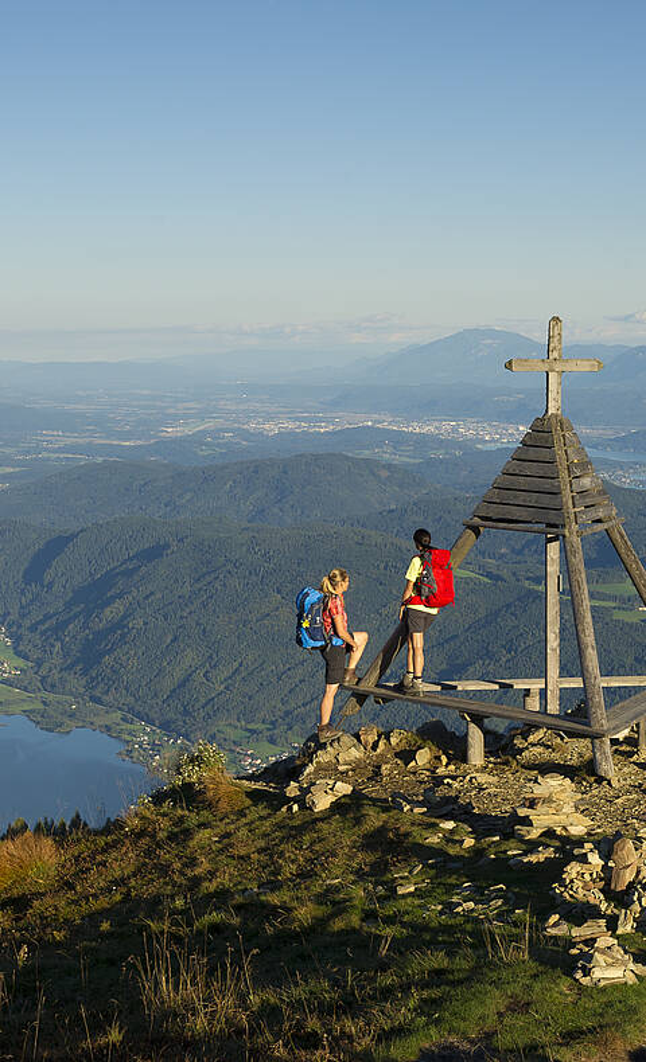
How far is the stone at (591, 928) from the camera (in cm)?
942.2
